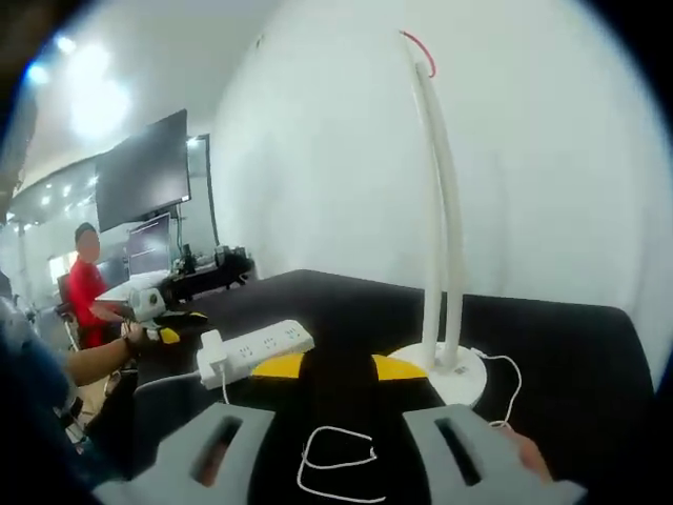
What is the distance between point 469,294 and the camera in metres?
0.467

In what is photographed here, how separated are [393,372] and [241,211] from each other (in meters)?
1.697

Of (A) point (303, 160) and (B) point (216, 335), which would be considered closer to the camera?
(B) point (216, 335)

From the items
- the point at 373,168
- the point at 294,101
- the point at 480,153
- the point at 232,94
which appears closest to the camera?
the point at 480,153

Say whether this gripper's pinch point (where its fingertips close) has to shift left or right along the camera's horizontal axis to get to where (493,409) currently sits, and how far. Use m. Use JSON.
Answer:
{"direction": "right", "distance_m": 0.158}

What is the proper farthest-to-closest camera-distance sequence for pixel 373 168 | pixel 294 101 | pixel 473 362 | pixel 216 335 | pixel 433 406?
pixel 294 101 > pixel 373 168 > pixel 216 335 > pixel 473 362 > pixel 433 406

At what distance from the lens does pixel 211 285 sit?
1.335 m

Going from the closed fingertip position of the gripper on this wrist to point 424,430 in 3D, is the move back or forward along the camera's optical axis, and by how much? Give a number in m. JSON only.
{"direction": "back", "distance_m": 0.079}

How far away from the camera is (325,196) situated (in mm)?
797

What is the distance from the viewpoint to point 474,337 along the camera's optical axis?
11.74 inches

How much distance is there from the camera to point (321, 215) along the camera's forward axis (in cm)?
83.7

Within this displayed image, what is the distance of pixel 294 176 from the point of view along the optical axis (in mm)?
916

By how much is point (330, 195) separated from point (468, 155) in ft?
1.615

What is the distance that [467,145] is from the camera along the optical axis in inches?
15.33

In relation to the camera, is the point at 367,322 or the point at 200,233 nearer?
the point at 367,322

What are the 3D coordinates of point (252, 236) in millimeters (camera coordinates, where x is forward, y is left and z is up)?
(1453, 593, 124)

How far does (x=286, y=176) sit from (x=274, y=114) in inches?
14.64

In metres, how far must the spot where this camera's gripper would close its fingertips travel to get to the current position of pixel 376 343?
0.249

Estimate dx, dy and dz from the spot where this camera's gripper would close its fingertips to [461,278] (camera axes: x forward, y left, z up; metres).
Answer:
(0.085, -0.121, 0.029)

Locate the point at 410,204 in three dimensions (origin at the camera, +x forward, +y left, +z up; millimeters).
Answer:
(546, -187, 128)

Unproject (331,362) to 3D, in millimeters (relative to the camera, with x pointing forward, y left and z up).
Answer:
(315, 11, -168)

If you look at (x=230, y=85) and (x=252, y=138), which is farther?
(x=230, y=85)

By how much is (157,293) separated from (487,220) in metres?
0.753

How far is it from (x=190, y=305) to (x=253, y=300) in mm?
273

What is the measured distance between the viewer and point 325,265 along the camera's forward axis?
88.5 centimetres

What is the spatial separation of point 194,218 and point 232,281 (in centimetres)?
147.7

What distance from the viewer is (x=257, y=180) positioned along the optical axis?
1236mm
